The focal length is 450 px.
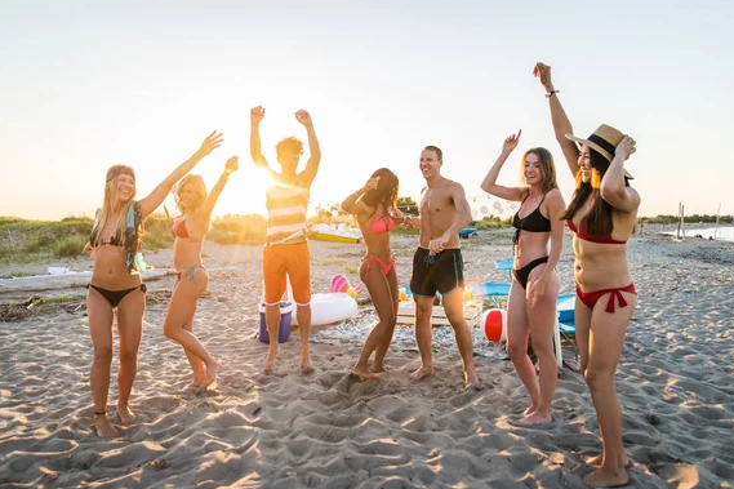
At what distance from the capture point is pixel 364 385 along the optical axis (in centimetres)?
467

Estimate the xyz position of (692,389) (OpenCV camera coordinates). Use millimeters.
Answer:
(3273, 1455, 4566)

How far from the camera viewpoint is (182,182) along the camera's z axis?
172 inches

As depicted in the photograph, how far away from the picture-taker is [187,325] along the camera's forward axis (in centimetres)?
453

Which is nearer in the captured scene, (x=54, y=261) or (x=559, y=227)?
(x=559, y=227)

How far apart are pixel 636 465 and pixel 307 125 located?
415cm

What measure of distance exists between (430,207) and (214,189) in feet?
7.10

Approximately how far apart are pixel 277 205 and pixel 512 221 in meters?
2.47

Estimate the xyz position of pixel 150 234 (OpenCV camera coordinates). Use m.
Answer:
(-10.47, -0.50, 21.65)

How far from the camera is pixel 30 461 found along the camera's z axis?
3261 millimetres

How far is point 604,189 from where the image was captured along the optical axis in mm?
2653

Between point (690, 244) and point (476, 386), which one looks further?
point (690, 244)

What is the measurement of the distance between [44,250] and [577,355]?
20028 millimetres

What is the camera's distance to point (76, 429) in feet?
12.2

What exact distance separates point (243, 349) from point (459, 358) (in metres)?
2.90

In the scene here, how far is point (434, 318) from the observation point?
6.73 metres

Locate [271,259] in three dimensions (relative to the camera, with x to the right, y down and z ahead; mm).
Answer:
(-1036, 168, 4873)

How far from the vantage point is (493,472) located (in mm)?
3072

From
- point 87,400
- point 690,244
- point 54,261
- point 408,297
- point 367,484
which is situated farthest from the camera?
point 690,244

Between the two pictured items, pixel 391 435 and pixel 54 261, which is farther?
pixel 54 261

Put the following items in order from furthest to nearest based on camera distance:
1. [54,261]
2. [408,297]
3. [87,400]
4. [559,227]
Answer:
[54,261] > [408,297] > [87,400] > [559,227]

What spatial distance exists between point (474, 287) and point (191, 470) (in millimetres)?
5140

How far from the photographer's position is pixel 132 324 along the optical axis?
361 centimetres
